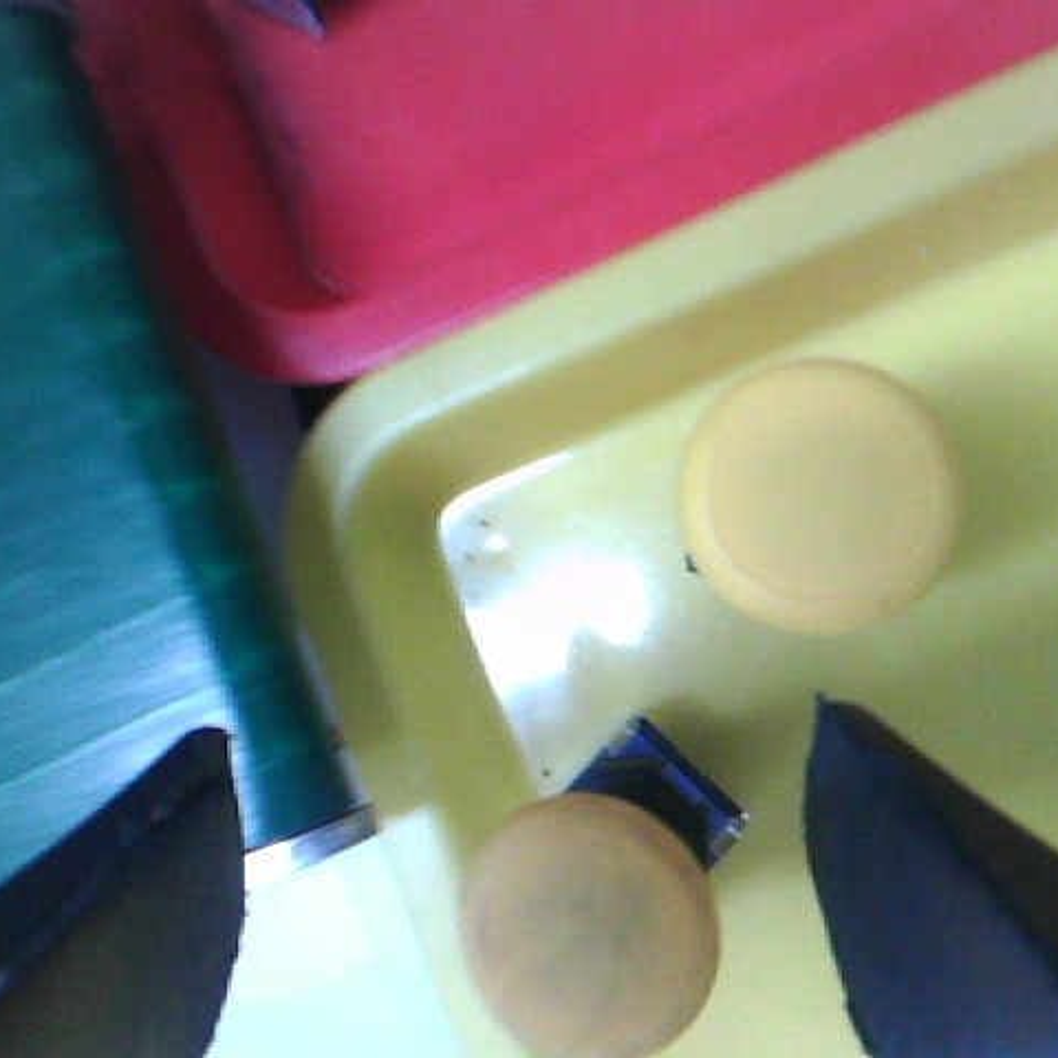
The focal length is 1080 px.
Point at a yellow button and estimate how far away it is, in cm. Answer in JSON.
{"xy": [821, 483], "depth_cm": 15.1}
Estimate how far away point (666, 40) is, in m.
0.239
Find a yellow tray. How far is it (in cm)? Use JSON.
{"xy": [1012, 252], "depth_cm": 22.0}
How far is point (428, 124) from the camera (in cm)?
24.9
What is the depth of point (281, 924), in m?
0.244
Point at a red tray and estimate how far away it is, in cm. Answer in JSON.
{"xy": [351, 188], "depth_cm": 25.1}
